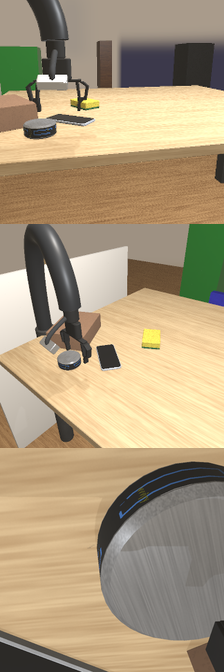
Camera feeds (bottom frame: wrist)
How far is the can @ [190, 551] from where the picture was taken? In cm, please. 12.5 cm
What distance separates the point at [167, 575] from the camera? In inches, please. 5.2 in
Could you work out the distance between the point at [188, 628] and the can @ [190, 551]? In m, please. 0.045 m
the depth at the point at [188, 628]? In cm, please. 15.1 cm
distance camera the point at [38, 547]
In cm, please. 15.7 cm
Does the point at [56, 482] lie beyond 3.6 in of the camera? yes
